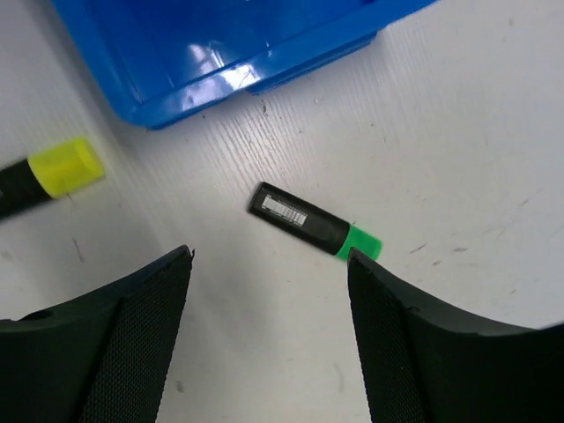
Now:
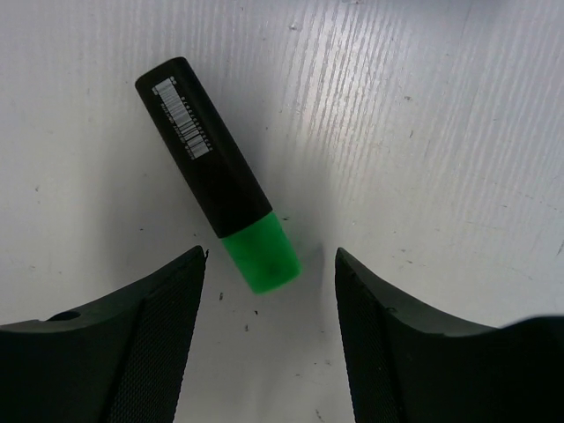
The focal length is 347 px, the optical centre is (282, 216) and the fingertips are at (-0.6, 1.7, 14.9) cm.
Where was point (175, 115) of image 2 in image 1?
[280, 211]
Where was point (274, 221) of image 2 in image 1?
[354, 228]
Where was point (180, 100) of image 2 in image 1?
[278, 203]
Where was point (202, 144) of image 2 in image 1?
[301, 216]
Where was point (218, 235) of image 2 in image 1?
[333, 254]
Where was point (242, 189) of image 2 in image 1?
[333, 224]
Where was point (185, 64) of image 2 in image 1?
[268, 185]
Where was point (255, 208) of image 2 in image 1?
[343, 229]
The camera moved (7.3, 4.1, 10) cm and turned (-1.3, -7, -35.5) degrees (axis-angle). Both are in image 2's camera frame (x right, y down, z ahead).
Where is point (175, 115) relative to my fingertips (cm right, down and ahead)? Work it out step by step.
Match in image 1: (280, 211)
Lens distortion: small
Without the rotation = (280, 211) rotated by (1.3, 7, 35.5) degrees = (326, 216)
Shift in x = 326 − 175 = 151 px
Pixels from centre = 326 − 282 = 44 px
Depth = (focal length × move right − pixels from centre × move ahead) ÷ shift = (347 × 7.3 − 44 × 10) ÷ 151 = (2533.1 − 440) ÷ 151 = 2093.1 ÷ 151 = 13.9 cm
Right of the camera = (x − centre x) × depth ÷ focal length = (175 − 282) × 13.9 ÷ 347 = -4.3 cm
Down from the camera = (y − centre y) × depth ÷ focal length = (115 − 216) × 13.9 ÷ 347 = -4.0 cm
From the fingertips = (right, down, depth) − fingertips = (-4.3, -4.0, 13.9) − (-0.6, 1.7, 14.9) = (-3.7, -5.7, -1.0) cm
Between the fingers? no
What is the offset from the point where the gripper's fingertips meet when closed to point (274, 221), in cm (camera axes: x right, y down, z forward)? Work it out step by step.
Match in image 1: (354, 228)
Lens distortion: small
Without the rotation = (354, 228) rotated by (1.3, 7, 35.5) degrees = (378, 275)
Shift in x = 378 − 274 = 104 px
Pixels from centre = 378 − 282 = 96 px
Depth = (focal length × move right − pixels from centre × move ahead) ÷ shift = (347 × 7.3 − 96 × 10) ÷ 104 = (2533.1 − 960) ÷ 104 = 1573.1 ÷ 104 = 15.1 cm
Right of the camera = (x − centre x) × depth ÷ focal length = (274 − 282) × 15.1 ÷ 347 = -0.3 cm
Down from the camera = (y − centre y) × depth ÷ focal length = (221 − 216) × 15.1 ÷ 347 = 0.2 cm
From the fingertips = (right, down, depth) − fingertips = (-0.3, 0.2, 15.1) − (-0.6, 1.7, 14.9) = (0.3, -1.5, 0.2) cm
Between the fingers? maybe
